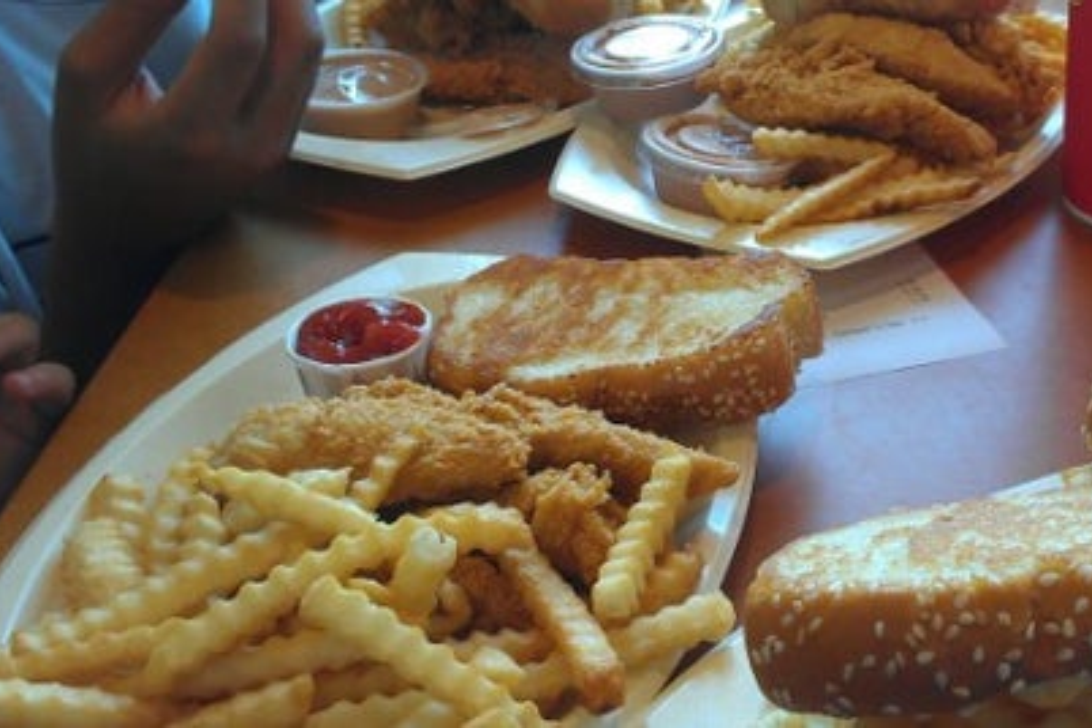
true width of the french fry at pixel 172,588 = 1.0 centimetres
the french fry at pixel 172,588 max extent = 7.1 centimetres
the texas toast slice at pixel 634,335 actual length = 11.6 centimetres
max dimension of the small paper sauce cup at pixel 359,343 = 4.5 centimetres
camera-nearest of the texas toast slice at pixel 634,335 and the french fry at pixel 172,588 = the french fry
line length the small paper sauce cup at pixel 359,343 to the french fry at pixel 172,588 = 12.7 centimetres
